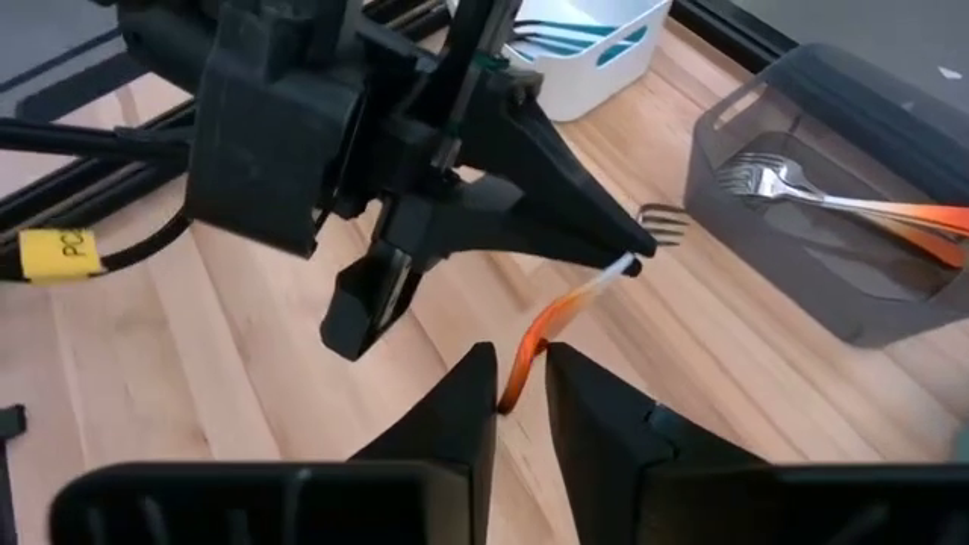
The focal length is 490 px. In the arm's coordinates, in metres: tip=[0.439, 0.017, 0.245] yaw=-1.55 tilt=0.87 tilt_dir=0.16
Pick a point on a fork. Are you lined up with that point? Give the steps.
Fork: at (765, 176)
Spot straight below the gripper: (558, 479)
Error right in the picture ≈ 0.171 m
Error up in the picture ≈ 0.206 m
Picture right, in the arm's axes = (cos(yaw), sin(yaw)) = (cos(-1.55), sin(-1.55)) = (0.021, -1.000)
Picture up, in the arm's axes = (-sin(yaw), cos(yaw)) = (1.000, 0.021)
Move = error right × picture right + error up × picture up = 0.171 × (0.021, -1.000) + 0.206 × (1.000, 0.021) = (0.210, -0.167) m
Target = tip + move = (0.439, 0.017) + (0.210, -0.167) = (0.649, -0.150) m
Distance to move = √(0.210² + (-0.167)²) = 0.268 m
Lined up (within 0.02 m)? 0.268 ≥ 0.02, so no
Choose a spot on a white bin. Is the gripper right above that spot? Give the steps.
White bin: at (586, 74)
Spot straight below the gripper: (558, 479)
Error right in the picture ≈ 0.049 m
Error up in the picture ≈ 0.313 m
Picture right, in the arm's axes = (cos(yaw), sin(yaw)) = (cos(-1.55), sin(-1.55)) = (0.021, -1.000)
Picture up, in the arm's axes = (-sin(yaw), cos(yaw)) = (1.000, 0.021)
Move = error right × picture right + error up × picture up = 0.049 × (0.021, -1.000) + 0.313 × (1.000, 0.021) = (0.314, -0.042) m
Target = tip + move = (0.439, 0.017) + (0.314, -0.042) = (0.753, -0.025) m
Distance to move = √(0.314² + (-0.042)²) = 0.317 m
Lined up (within 0.02 m)? 0.317 ≥ 0.02, so no
